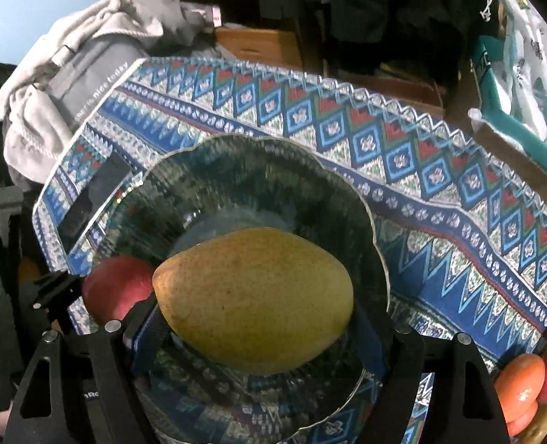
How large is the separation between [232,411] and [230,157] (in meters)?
0.23

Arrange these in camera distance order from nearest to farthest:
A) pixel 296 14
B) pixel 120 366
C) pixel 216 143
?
pixel 120 366 < pixel 216 143 < pixel 296 14

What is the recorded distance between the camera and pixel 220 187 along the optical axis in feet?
0.75

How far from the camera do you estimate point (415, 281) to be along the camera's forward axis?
0.14 m

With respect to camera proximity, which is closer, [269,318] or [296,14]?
[269,318]

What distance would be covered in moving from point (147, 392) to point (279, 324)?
191mm

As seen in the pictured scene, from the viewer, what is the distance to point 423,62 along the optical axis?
40.4 cm

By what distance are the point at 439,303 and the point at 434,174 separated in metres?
0.11

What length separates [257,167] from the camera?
0.22 meters

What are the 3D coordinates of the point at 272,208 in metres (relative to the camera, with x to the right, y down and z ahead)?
(-0.001, -0.012, 0.212)

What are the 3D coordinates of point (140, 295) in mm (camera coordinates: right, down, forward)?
(-89, 50, 137)

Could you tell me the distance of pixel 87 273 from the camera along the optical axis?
230mm

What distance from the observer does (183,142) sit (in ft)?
0.87

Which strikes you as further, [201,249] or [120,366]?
[201,249]

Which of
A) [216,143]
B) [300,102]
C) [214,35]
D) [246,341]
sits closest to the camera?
[246,341]

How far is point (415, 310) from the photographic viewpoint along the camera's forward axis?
12.9cm

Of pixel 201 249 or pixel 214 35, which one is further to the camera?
pixel 214 35

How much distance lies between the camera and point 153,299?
8.6cm

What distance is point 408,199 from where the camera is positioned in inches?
6.83

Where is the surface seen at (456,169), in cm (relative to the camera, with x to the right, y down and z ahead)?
(15.8, -4.3, 15.6)

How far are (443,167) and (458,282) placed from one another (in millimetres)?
98

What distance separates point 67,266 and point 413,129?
1.445 feet

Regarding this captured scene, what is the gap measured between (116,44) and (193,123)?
318 mm
